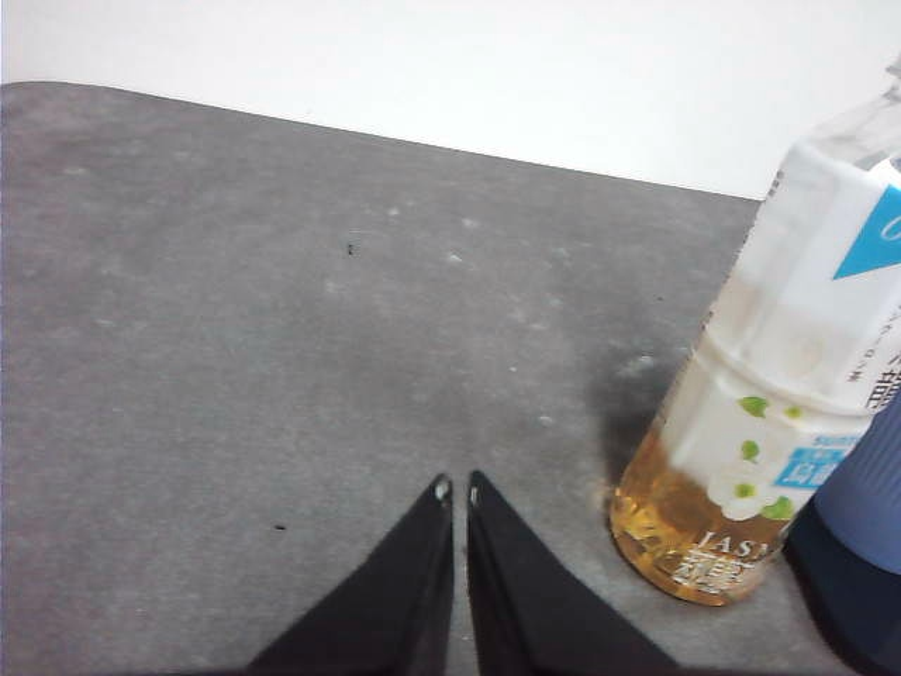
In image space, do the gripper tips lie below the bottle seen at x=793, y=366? yes
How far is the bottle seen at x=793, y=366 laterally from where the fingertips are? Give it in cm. right: 10.1 cm
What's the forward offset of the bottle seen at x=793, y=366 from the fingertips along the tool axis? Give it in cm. 7.7 cm
